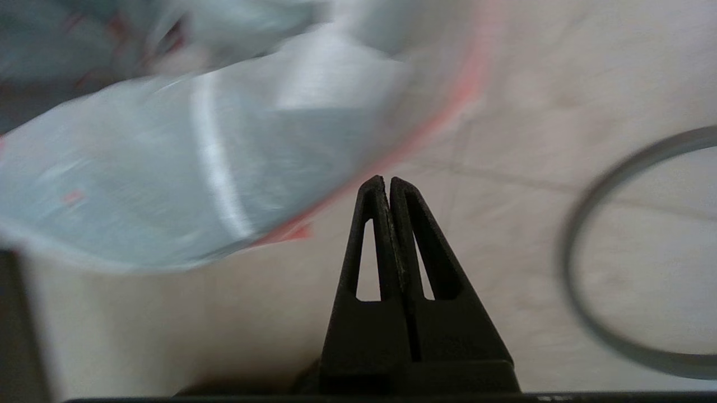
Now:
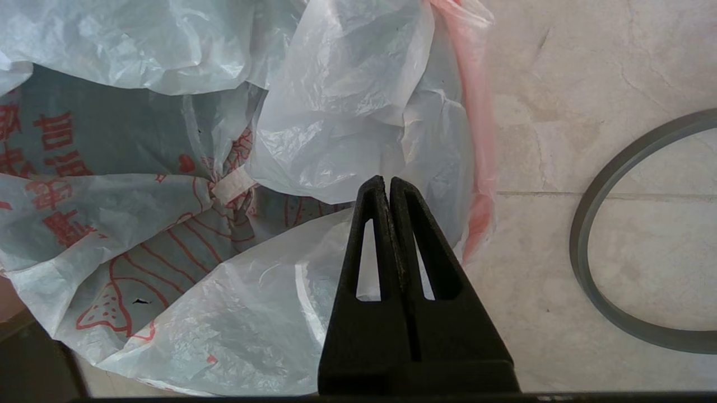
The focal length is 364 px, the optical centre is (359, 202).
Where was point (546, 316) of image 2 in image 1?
[522, 313]
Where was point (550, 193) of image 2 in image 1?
[551, 187]
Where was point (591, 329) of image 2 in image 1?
[564, 334]
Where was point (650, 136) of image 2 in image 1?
[665, 141]
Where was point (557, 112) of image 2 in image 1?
[574, 100]
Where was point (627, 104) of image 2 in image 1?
[648, 104]
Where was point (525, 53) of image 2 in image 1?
[554, 31]
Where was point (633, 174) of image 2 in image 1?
[640, 179]
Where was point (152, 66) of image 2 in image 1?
out of view
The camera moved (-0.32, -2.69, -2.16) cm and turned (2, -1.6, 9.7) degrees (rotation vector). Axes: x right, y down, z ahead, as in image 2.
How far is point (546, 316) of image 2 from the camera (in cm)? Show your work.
Match in image 1: (522, 313)
Lens distortion: small
Without the rotation = (522, 313) rotated by (-2, 1.6, -9.7) degrees = (554, 298)
Shift in y = 298 - 316 = -18 px
Pixels from centre = 298 - 202 = 96 px
Depth = (focal length × move down - pixels from centre × move ahead) / shift = (364 × (-2.69) - 96 × (-2.16)) / (-18) = (-979.16 - (-207.36)) / (-18) = -771.8 / (-18) = 42.9 cm
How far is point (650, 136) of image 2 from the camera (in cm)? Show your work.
Match in image 1: (665, 141)
Lens distortion: small
Without the rotation = (665, 141) rotated by (-2, 1.6, -9.7) degrees = (666, 100)
Shift in y = 100 - 136 = -36 px
Pixels from centre = 100 - 202 = -102 px
Depth = (focal length × move down - pixels from centre × move ahead) / shift = (364 × (-2.69) - (-102) × (-2.16)) / (-36) = (-979.16 - 220.32) / (-36) = -1199.48 / (-36) = 33.3 cm
